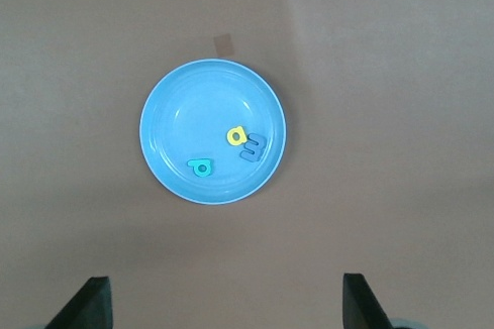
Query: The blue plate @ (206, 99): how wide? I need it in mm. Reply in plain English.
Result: The breadth of the blue plate @ (206, 99) is about 197 mm.
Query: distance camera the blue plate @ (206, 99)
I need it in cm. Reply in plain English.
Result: The z-distance from the camera to the blue plate @ (206, 99) is 54.7 cm.
